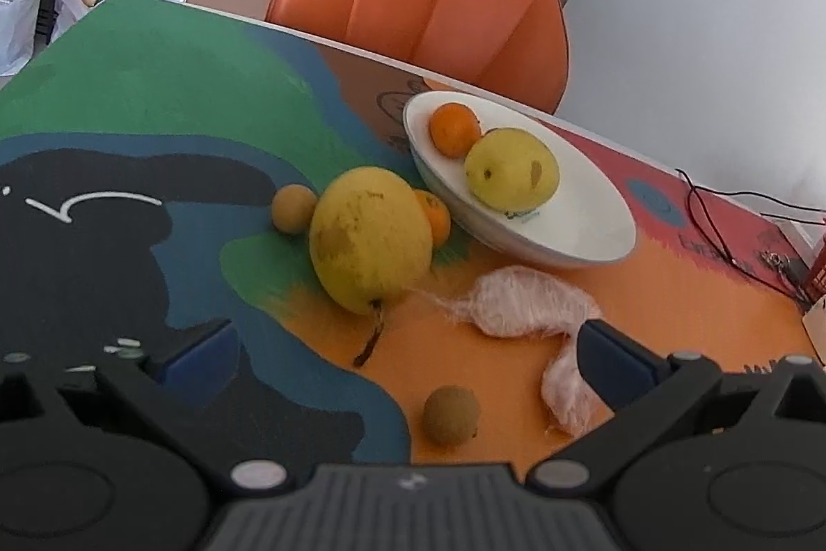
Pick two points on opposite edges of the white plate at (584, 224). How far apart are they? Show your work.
Real span ≈ 19.1 cm
Edge pixels: (404, 111), (623, 257)
Span in the image = √((623 - 404)² + (257 - 111)²) = 263 px
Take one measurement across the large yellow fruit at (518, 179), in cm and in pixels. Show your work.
Real span ≈ 6.3 cm
Edge pixels: (479, 140), (543, 204)
Span in the image = √((543 - 479)² + (204 - 140)²) = 91 px
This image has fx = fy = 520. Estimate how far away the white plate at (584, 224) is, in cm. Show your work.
Depth = focal length · real span / span in the image = 520 · 19.1 / 263 = 37.8 cm
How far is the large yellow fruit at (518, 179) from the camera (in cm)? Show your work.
Depth = focal length · real span / span in the image = 520 · 6.3 / 91 = 36.0 cm
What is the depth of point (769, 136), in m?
0.965
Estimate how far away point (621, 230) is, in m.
0.383
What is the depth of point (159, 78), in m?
0.347
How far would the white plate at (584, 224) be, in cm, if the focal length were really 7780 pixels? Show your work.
Depth = focal length · real span / span in the image = 7780 · 19.1 / 263 = 565.0 cm
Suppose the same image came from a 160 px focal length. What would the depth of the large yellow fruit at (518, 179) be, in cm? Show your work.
Depth = focal length · real span / span in the image = 160 · 6.3 / 91 = 11.1 cm
